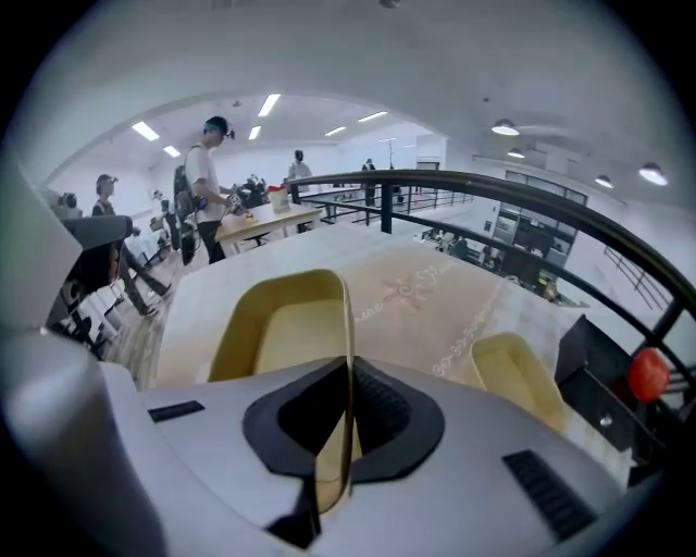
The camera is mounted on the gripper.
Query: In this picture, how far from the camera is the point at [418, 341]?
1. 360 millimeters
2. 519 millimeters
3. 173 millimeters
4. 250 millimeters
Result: 4
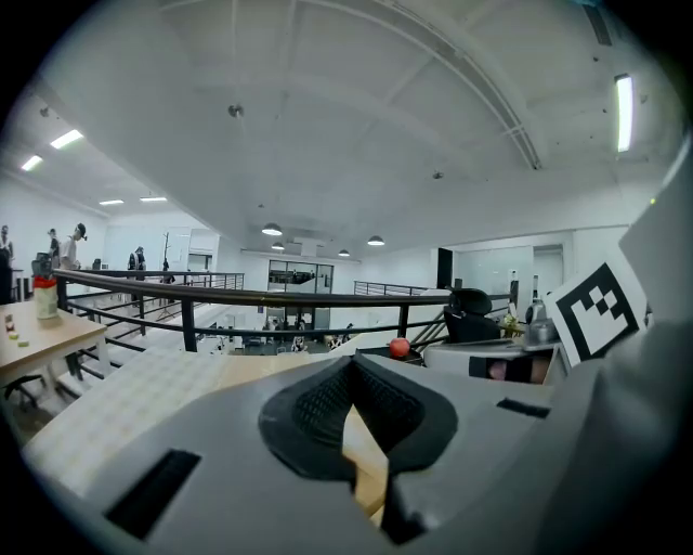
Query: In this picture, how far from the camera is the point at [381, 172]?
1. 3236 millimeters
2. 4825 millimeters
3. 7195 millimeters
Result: 1
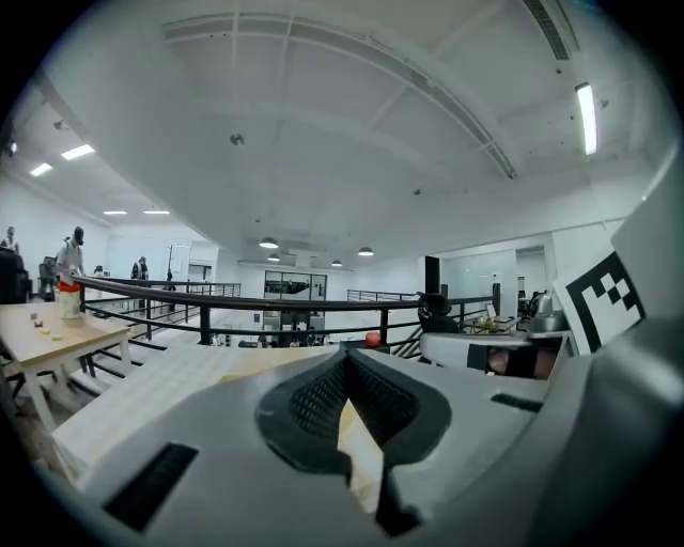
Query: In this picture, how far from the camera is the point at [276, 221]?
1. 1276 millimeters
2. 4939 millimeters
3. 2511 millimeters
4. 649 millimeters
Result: 2
